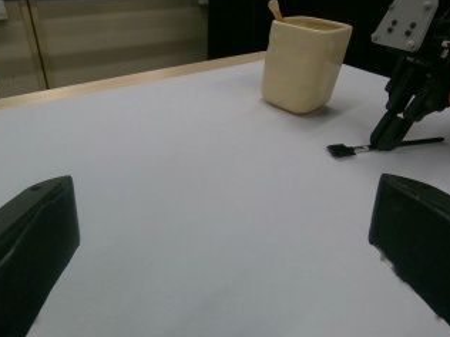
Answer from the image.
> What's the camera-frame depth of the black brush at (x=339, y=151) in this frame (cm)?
34.6
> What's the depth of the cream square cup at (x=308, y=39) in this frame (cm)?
36.6
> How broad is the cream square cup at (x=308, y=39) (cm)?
9.5
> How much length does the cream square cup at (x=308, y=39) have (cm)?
13.8
